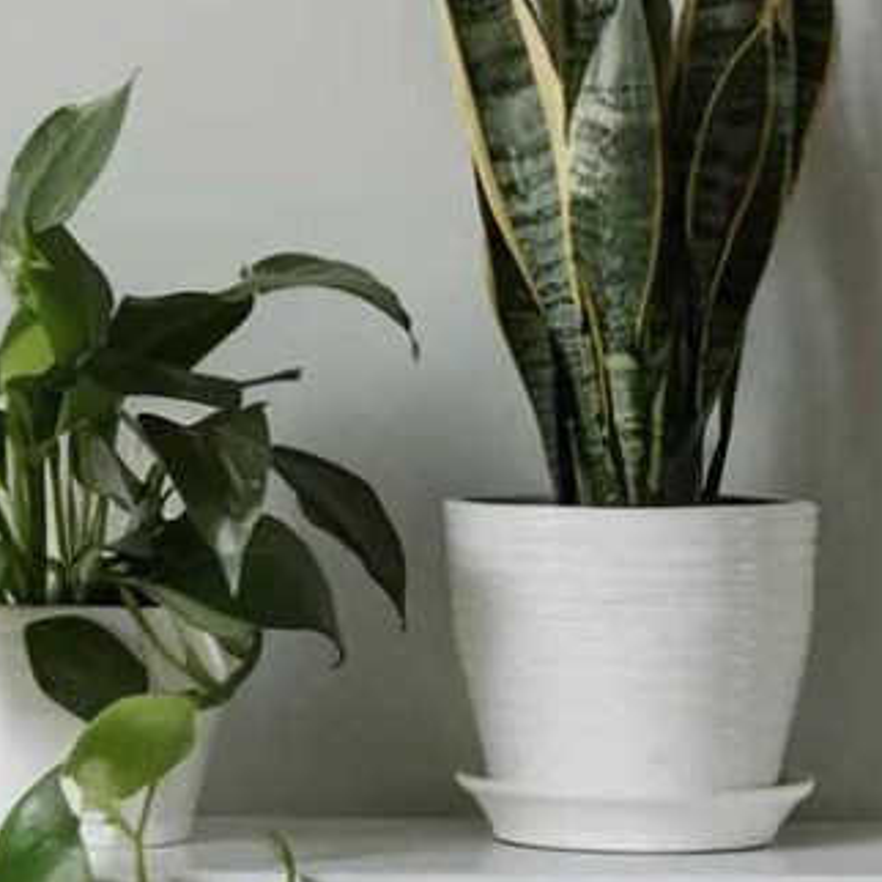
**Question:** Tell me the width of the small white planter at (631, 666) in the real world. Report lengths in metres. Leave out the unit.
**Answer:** 0.18

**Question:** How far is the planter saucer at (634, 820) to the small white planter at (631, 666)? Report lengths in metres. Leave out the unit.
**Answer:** 0.06

